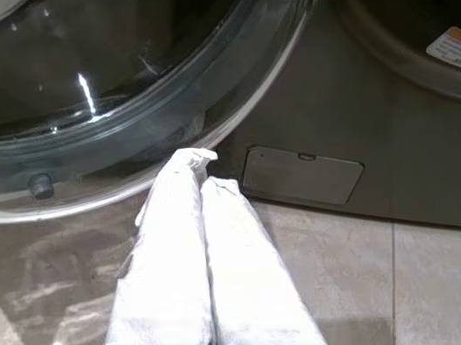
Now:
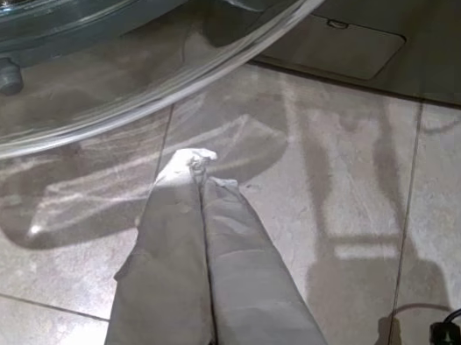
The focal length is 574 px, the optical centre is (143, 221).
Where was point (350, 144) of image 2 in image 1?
[334, 260]
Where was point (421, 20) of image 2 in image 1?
[372, 149]
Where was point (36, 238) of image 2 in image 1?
out of view
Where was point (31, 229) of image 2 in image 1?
out of view
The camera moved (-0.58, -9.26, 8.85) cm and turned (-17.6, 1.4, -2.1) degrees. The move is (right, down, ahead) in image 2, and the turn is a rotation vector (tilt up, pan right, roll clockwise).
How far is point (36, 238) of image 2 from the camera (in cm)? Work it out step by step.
In image 1: out of view, so can't triangulate
Estimated depth: about 74.3 cm
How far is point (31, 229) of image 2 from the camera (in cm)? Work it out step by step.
In image 1: out of view, so can't triangulate
Estimated depth: about 74.5 cm
